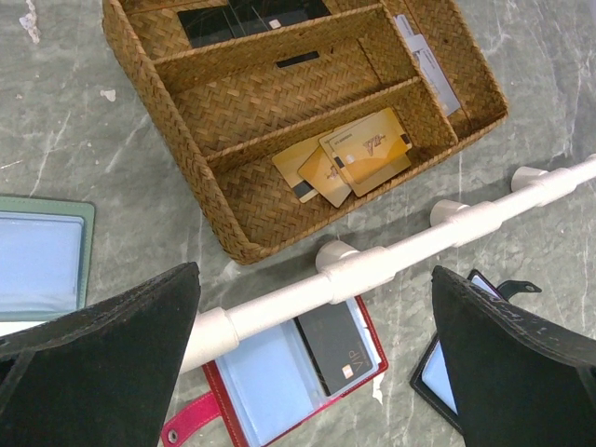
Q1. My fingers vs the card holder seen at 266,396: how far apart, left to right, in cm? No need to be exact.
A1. left by 5

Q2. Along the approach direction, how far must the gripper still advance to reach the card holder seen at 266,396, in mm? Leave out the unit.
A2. 21

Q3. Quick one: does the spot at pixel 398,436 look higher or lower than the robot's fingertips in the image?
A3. lower

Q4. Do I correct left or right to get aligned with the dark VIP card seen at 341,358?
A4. right

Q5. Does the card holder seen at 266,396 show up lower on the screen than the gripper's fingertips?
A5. yes

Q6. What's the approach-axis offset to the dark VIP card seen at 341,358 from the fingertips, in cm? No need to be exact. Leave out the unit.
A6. 6

